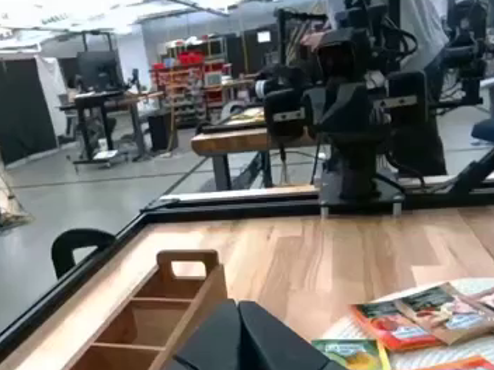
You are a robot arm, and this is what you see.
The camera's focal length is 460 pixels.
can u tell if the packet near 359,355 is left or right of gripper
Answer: right
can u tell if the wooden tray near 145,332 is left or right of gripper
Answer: left
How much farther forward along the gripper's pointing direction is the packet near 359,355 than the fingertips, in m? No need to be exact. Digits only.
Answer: 0.21
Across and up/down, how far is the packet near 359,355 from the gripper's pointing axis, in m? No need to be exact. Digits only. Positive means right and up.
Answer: (0.11, -0.15)
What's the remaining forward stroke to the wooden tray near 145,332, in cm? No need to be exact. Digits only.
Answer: 28
